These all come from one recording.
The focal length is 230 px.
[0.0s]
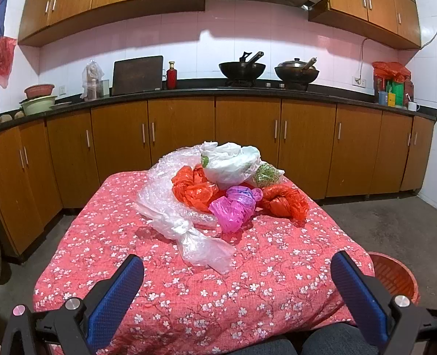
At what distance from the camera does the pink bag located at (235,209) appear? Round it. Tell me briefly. It's roughly 0.4 m from the lens.
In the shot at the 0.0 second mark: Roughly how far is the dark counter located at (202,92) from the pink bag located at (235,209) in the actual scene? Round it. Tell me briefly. roughly 1.0 m
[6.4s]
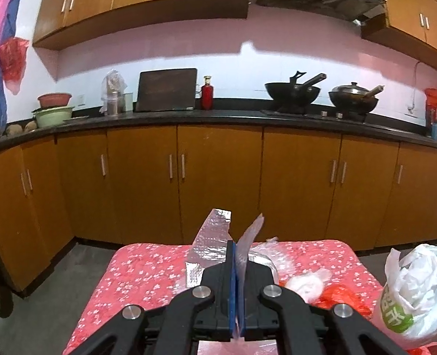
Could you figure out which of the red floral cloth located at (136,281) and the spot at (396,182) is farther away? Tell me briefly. I'd go with the spot at (396,182).
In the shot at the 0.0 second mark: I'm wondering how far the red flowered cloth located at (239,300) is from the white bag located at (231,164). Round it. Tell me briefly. 0.2 m
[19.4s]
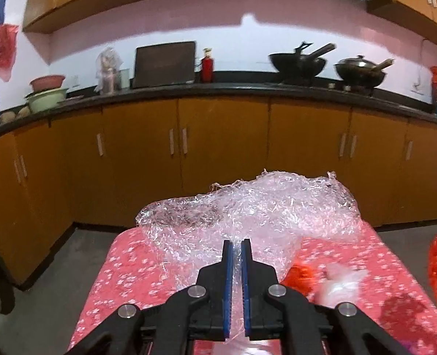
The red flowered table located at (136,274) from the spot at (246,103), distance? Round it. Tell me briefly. My estimate is 0.8 m.
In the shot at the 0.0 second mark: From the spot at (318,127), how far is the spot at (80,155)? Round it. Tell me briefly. About 1.5 m apart.
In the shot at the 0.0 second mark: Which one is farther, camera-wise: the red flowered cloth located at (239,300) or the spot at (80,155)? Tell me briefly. The spot at (80,155) is the farther one.
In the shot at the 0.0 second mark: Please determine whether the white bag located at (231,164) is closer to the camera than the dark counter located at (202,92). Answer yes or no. yes
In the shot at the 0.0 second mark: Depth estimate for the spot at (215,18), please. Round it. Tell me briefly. It's about 1.5 m away.
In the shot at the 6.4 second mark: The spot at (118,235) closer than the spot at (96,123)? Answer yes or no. no
